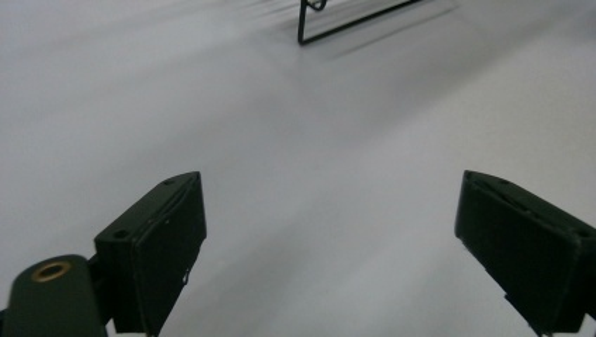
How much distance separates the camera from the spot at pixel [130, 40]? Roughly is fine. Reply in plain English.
About 22 cm.
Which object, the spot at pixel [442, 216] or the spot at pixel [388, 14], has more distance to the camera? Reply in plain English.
The spot at pixel [388, 14] is farther.
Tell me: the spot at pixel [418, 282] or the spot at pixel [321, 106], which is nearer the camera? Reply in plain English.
The spot at pixel [418, 282] is nearer the lens.
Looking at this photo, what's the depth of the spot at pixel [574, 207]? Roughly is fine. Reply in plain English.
Around 18 cm.
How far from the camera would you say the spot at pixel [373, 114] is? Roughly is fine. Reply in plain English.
Estimated at 21 cm.
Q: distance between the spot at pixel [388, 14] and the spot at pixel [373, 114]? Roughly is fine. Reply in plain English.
Just about 13 cm.
